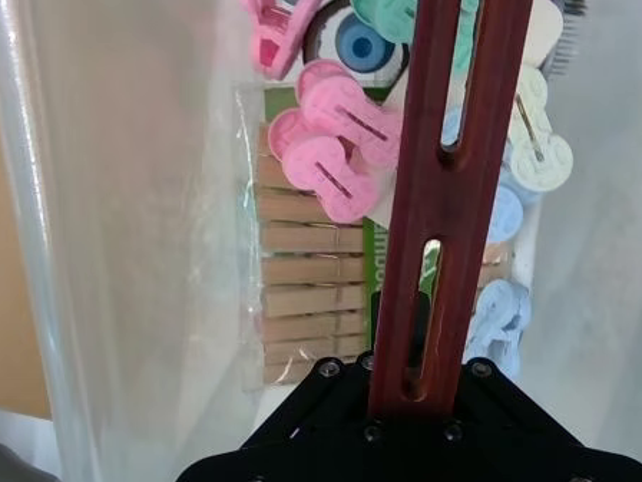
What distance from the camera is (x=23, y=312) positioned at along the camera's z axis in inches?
18.32

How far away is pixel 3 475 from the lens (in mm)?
526

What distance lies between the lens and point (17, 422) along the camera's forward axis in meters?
0.655

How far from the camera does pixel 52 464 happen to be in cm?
66.3

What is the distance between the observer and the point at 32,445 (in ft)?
2.164

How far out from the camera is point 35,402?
49.0 centimetres

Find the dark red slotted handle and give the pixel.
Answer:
(447, 168)
